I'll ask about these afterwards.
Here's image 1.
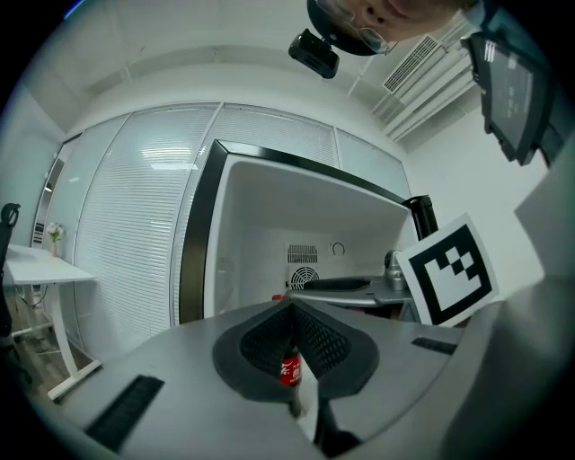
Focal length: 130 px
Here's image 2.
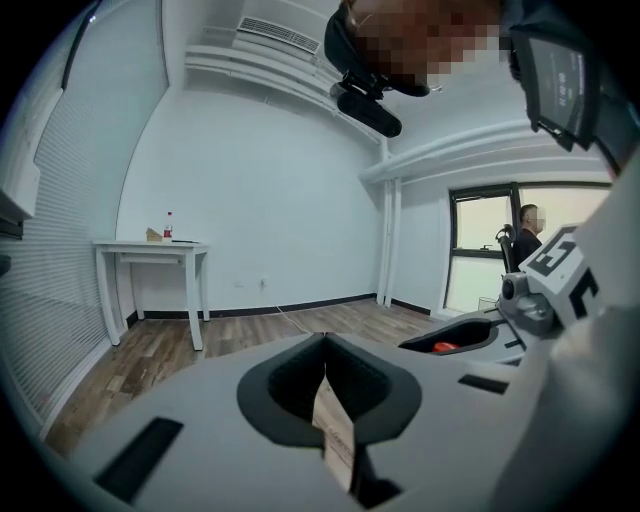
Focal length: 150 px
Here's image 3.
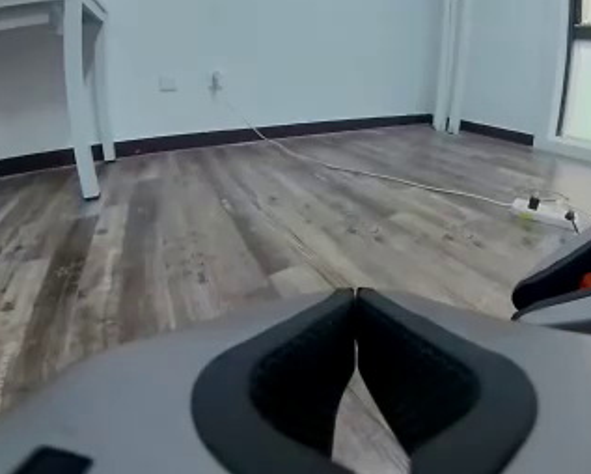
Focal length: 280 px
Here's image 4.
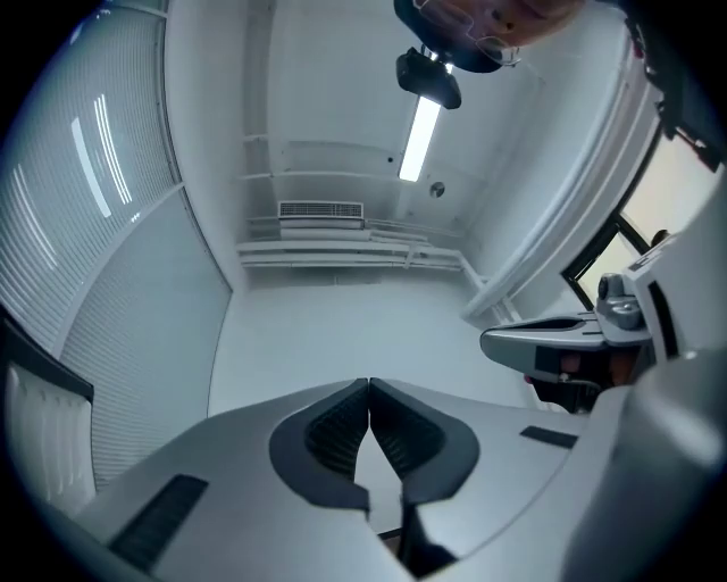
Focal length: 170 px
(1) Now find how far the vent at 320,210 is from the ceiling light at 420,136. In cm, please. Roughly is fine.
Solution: 130
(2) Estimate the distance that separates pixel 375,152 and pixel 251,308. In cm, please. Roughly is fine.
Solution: 243
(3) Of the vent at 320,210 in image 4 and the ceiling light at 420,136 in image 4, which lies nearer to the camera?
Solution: ceiling light
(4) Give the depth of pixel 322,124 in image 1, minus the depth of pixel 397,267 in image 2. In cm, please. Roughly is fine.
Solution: -110
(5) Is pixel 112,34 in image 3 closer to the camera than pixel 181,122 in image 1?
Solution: no
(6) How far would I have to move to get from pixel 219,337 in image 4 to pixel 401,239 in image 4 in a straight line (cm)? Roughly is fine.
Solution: 252
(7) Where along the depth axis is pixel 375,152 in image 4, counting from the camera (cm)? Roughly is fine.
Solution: 188
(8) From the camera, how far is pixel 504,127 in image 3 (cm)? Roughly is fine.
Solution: 156
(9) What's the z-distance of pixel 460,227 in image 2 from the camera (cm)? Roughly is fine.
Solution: 162
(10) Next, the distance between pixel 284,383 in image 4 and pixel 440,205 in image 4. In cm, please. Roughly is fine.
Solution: 300
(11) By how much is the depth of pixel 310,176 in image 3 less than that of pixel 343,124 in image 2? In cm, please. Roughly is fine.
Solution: 78
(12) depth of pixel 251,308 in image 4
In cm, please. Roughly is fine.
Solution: 169
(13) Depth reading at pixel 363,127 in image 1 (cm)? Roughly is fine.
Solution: 116
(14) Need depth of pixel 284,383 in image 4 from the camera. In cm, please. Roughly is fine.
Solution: 126
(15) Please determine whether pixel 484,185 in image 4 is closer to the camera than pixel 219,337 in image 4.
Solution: no
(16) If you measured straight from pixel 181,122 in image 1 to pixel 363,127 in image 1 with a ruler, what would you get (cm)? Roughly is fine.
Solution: 169
